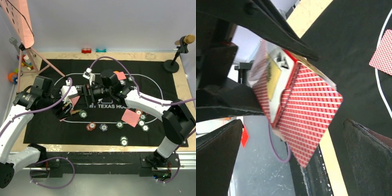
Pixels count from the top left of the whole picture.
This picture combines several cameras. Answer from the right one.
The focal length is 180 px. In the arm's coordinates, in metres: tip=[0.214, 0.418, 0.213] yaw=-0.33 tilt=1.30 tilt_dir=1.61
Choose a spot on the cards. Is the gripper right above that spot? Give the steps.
Cards: at (308, 110)
Going straight down, the gripper lands at: (290, 131)
Offset right in the picture ~ 0.030 m
Offset up in the picture ~ 0.011 m
Picture right, in the arm's axes = (cos(yaw), sin(yaw)) = (cos(-0.33), sin(-0.33)) = (0.946, -0.324)
Picture up, in the arm's axes = (-sin(yaw), cos(yaw)) = (0.324, 0.946)
Move = offset right * picture right + offset up * picture up = 0.030 * (0.946, -0.324) + 0.011 * (0.324, 0.946) = (0.032, 0.001) m
New position = tip + move = (0.214, 0.418) + (0.032, 0.001) = (0.246, 0.419) m
Length of the move = sqrt(0.032**2 + 0.001**2) = 0.032 m
Lined up (within 0.02 m)? 0.032 >= 0.02, so no
